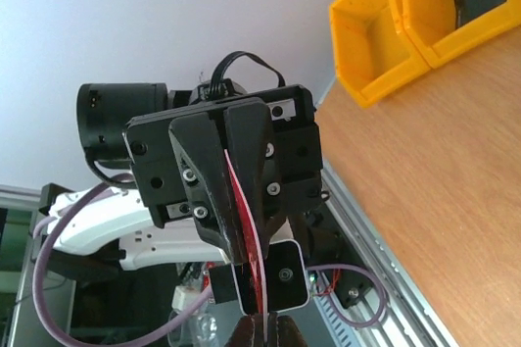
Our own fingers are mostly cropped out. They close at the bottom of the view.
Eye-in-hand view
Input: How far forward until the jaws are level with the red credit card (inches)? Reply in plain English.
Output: Approximately 1.9 inches.
